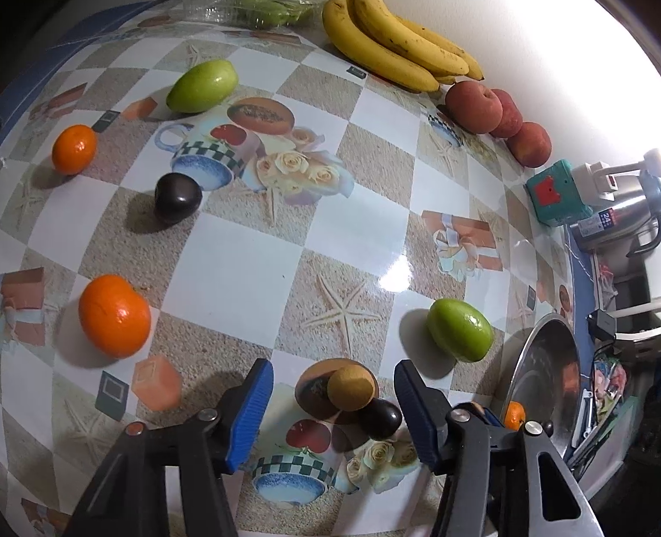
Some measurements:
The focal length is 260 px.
Distance of the point at (535, 170) from the lens? Use a full sentence. Looking through the camera, the point at (535, 170) is about 13.6 in away.
I'd like the distance from the camera to the point at (224, 342). Use a full sentence. The range from the camera to the point at (224, 342) is 5.1 in.
is the point at (517, 158) more distant from the lens than the point at (457, 245) yep
